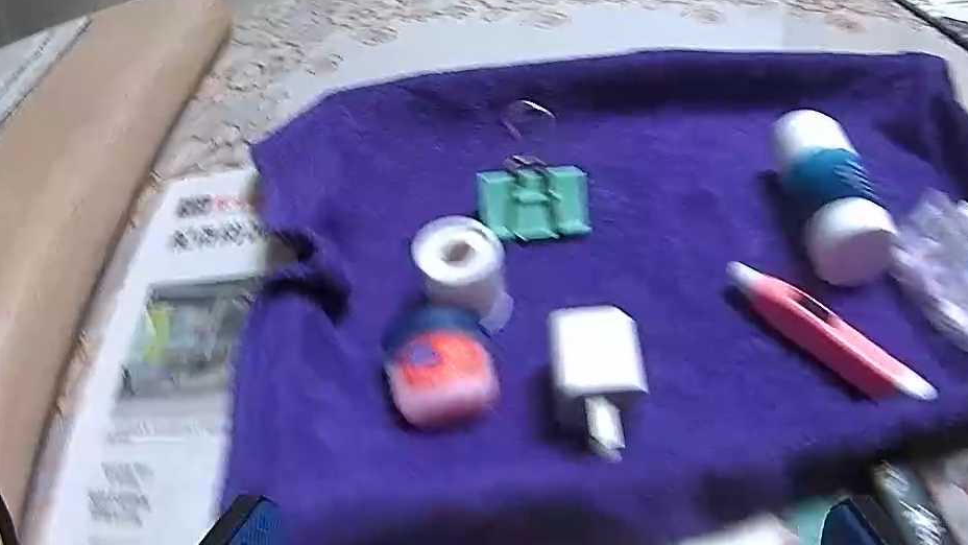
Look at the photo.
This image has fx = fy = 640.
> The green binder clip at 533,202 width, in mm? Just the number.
44
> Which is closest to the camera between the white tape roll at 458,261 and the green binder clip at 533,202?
white tape roll
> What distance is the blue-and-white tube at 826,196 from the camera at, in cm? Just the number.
23.5
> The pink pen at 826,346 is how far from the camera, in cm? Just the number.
21.6
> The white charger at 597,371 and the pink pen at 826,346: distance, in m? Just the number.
0.088
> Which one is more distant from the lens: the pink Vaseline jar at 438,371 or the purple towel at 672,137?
purple towel
